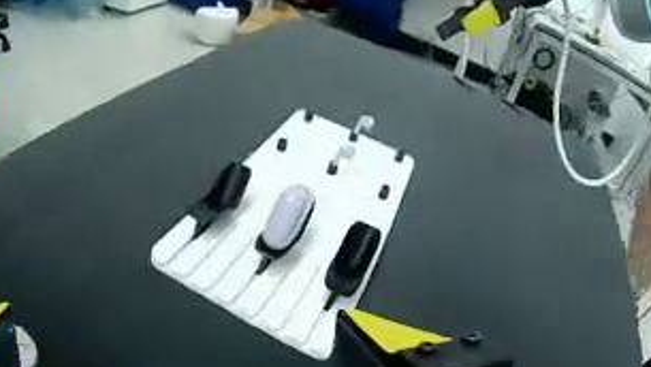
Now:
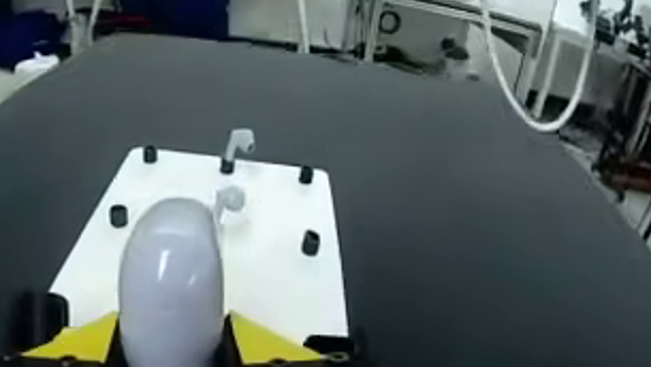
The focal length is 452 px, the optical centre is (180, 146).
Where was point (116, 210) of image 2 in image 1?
[281, 141]
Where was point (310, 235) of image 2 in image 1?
[385, 187]
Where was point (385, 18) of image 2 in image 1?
[541, 54]
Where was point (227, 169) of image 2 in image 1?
[352, 138]
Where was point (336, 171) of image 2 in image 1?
[421, 160]
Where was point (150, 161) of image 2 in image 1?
[307, 120]
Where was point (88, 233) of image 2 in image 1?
[263, 149]
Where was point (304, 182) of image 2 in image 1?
[396, 159]
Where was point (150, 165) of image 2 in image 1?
[307, 122]
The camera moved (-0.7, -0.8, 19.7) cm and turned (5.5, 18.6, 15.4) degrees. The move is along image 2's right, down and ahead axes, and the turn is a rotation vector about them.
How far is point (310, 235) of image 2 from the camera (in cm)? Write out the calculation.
Match in image 1: (385, 187)
Lens distortion: too large to triangulate
Depth by eye ~ 26.4 cm
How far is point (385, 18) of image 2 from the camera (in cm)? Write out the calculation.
Match in image 1: (541, 54)
Lens distortion: too large to triangulate
Depth by eye ~ 238.7 cm
